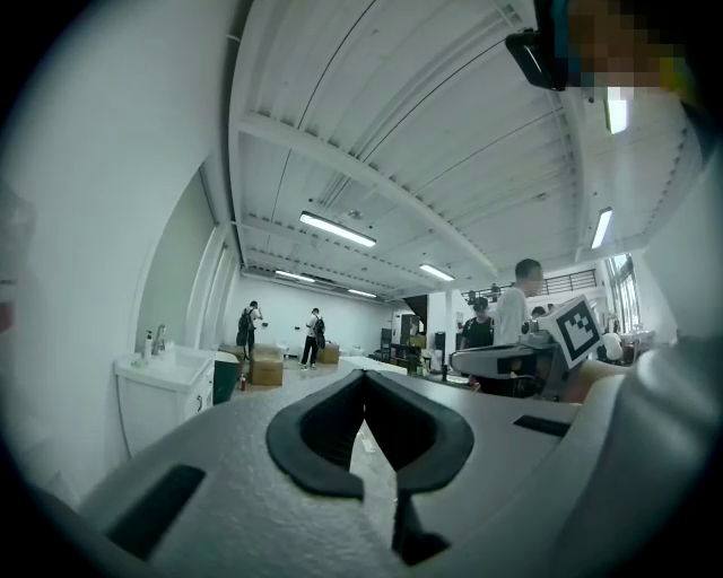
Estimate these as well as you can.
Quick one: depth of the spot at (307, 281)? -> 5.21 meters.
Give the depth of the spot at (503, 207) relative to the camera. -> 1.83 meters.
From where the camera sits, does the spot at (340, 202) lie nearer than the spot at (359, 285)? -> Yep.
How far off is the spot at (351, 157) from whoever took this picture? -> 1.50 meters.
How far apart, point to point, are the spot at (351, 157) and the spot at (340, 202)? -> 0.80 meters.
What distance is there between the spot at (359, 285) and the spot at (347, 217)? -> 3.60 meters.
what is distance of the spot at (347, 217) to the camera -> 2.04 meters.
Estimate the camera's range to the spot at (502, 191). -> 1.59 meters.
